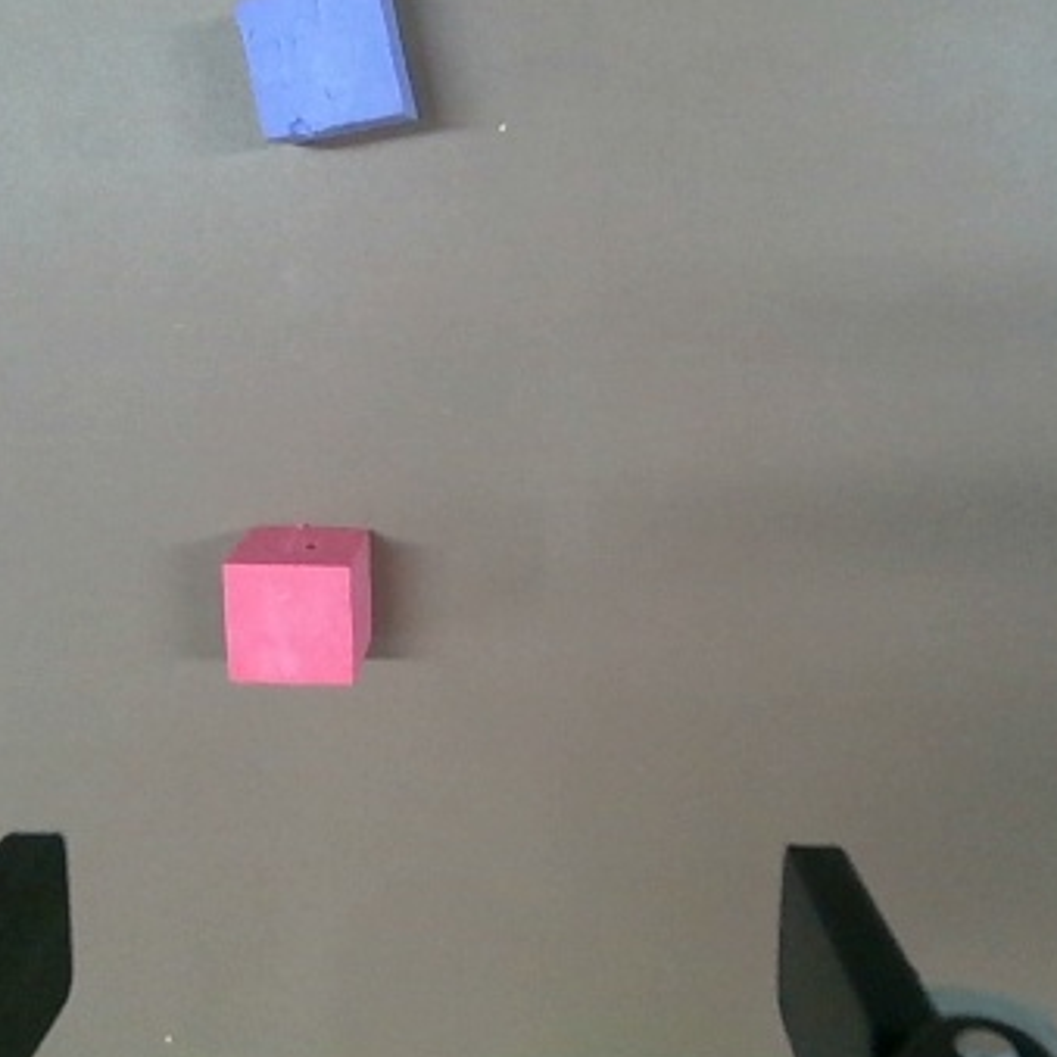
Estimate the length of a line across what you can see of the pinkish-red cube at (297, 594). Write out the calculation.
Physical size ≈ 7.9 cm
Endpoints: (297, 525), (297, 684)
Size in the image = 684 − 525 = 159 px
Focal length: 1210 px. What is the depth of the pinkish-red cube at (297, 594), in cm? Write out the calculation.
Depth = focal length × physical size ÷ size in the image = 1210 × 7.9 ÷ 159 = 60.1 cm
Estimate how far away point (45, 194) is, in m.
0.58
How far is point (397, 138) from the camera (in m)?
0.57
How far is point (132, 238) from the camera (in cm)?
58.1
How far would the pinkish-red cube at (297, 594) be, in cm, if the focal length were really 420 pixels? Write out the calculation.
Depth = focal length × physical size ÷ size in the image = 420 × 7.9 ÷ 159 = 20.9 cm
